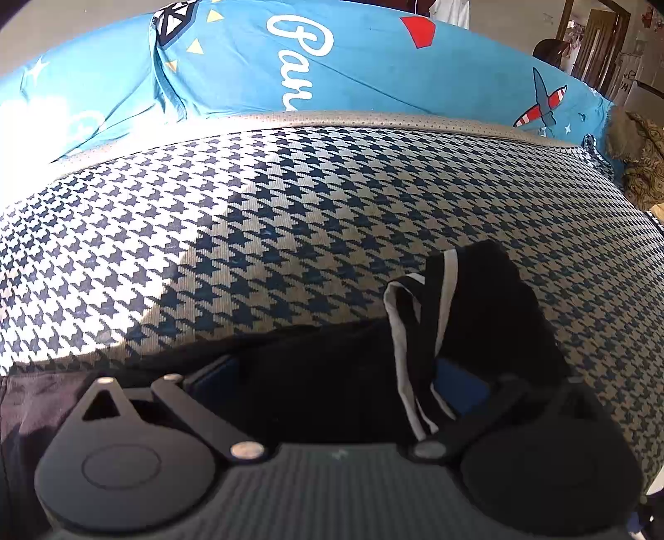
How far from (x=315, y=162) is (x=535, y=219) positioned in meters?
0.245

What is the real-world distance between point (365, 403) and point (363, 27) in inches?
16.37

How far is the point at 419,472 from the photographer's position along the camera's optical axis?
2.08 inches

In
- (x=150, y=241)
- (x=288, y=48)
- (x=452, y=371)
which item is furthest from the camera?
(x=288, y=48)

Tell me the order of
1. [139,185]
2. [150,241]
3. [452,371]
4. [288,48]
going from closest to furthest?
1. [452,371]
2. [150,241]
3. [139,185]
4. [288,48]

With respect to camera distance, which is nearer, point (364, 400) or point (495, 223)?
point (364, 400)

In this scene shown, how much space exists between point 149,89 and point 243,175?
18.7 cm

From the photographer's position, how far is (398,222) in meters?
0.246

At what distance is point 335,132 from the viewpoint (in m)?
0.325

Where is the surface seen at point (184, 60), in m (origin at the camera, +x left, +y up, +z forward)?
(0.177, 0.259, 0.250)

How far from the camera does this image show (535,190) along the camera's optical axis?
1.061 ft

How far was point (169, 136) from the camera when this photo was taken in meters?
0.287

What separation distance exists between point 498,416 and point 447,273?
0.082 meters

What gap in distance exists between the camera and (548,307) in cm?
21.3

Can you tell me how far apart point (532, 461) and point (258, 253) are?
19.7 centimetres

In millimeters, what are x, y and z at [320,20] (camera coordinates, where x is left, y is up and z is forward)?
(23, 324, 273)

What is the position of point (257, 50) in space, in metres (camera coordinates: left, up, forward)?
(0.095, 0.276, 0.275)

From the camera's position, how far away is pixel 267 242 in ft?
0.709

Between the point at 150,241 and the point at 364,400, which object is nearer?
the point at 364,400

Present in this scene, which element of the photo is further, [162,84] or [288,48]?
[288,48]

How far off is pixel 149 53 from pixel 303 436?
15.93 inches

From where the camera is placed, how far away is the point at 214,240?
0.211 meters

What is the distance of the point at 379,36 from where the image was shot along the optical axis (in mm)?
303
